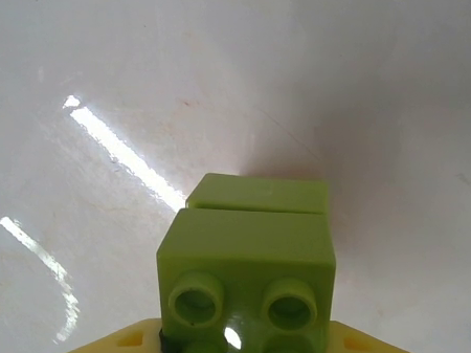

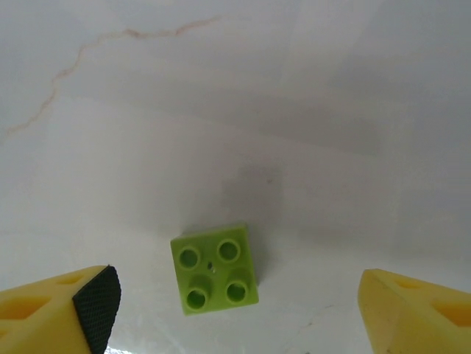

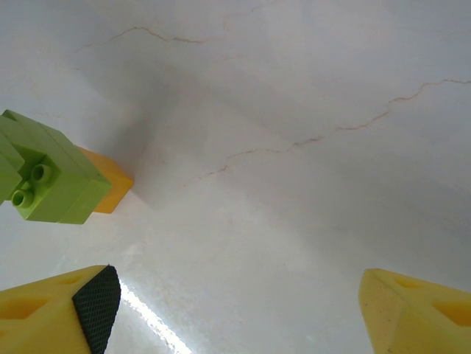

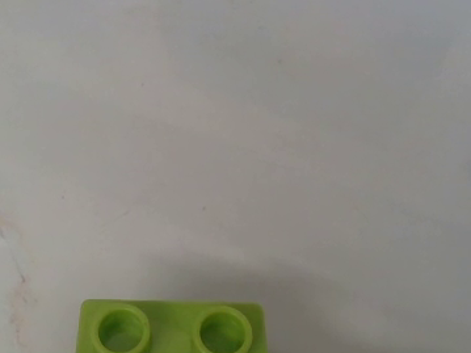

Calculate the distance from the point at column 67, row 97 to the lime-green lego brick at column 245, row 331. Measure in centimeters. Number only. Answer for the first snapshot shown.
11.5
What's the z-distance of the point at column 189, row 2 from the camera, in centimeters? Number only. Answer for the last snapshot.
14.6
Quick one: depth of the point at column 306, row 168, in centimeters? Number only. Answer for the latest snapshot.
12.7
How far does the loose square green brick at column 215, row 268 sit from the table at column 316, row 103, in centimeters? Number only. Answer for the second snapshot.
8.7
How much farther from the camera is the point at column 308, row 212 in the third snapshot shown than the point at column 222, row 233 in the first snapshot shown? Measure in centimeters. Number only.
9.9
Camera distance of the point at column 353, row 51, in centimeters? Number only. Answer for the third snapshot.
19.2
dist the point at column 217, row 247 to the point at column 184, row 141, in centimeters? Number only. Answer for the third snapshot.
8.1
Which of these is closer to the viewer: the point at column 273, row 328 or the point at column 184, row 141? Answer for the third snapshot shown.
point at column 273, row 328
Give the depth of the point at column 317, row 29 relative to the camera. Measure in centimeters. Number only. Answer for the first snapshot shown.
12.7
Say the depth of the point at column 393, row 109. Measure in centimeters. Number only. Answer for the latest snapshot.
13.4
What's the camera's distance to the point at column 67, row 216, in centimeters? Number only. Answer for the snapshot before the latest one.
16.7
